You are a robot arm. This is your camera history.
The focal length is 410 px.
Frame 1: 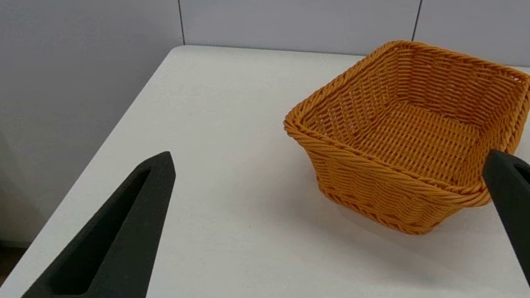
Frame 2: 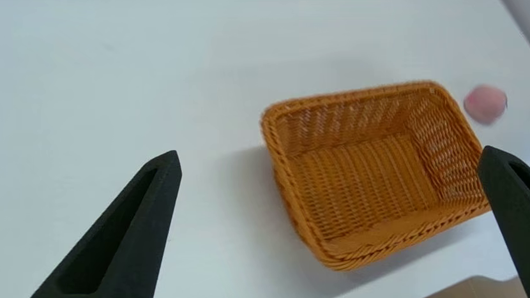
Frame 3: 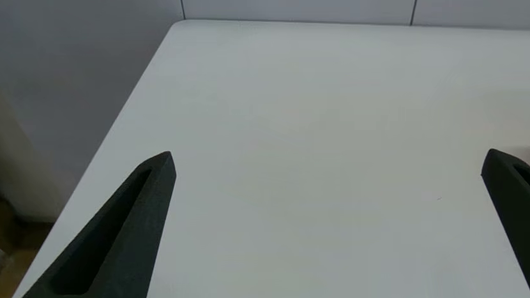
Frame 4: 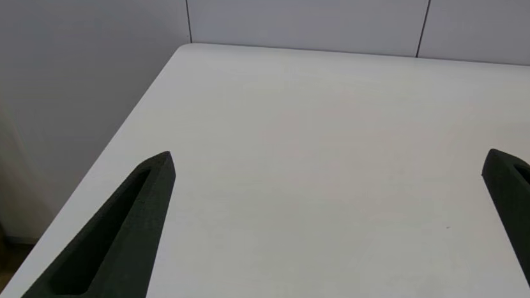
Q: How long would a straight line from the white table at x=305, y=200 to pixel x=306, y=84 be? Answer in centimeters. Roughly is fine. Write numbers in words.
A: twenty-five centimetres
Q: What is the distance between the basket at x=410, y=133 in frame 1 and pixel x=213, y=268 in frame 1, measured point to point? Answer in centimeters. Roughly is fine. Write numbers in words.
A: thirty-two centimetres
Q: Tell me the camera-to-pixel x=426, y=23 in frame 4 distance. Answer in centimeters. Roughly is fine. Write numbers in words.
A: sixty-eight centimetres
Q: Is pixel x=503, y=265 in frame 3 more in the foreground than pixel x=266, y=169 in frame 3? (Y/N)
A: Y
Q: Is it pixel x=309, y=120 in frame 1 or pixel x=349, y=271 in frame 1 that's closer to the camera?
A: pixel x=349, y=271 in frame 1
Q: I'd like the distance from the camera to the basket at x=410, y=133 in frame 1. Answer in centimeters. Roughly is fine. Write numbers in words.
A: fifty-two centimetres
